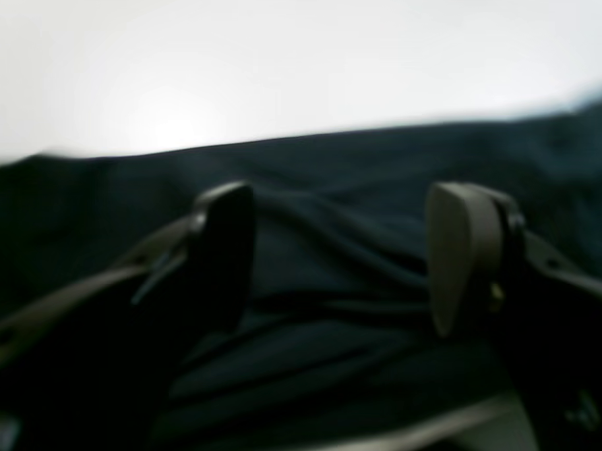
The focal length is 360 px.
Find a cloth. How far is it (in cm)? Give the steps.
Location: (333, 369)
Edges: (315, 135), (352, 436)
Size in the image = sqrt((352 - 315)^2 + (436 - 135)^2) = 303 px
Physical size: about 17.2 cm
Depth = focal length * physical size / size in the image = 360 * 17.2 / 303 = 20.4 cm
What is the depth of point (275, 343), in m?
0.187
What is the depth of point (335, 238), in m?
0.206
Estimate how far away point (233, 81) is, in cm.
22.3
